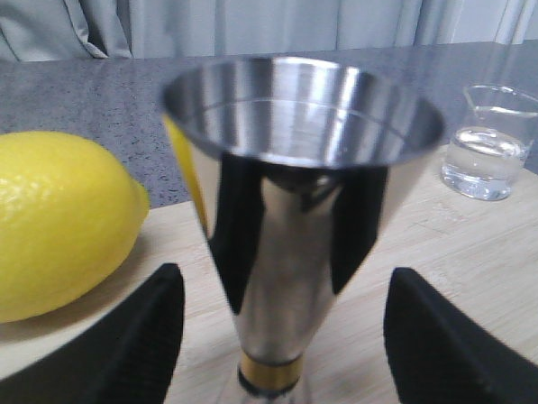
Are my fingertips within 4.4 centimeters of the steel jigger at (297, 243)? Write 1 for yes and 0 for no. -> 0
